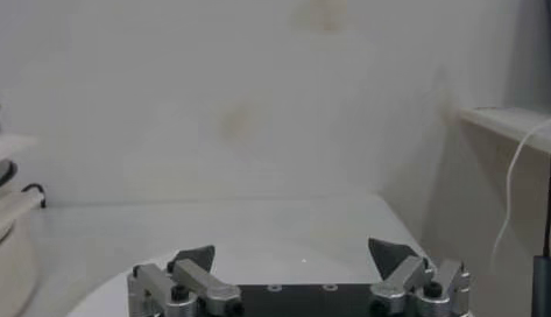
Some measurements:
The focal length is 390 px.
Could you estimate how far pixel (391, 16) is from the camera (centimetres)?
61.9
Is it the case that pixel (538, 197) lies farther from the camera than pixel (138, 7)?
Yes.
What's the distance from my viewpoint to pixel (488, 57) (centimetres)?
64.5
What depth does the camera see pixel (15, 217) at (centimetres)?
36.3
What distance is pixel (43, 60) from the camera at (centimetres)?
61.8
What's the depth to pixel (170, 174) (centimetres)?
68.2
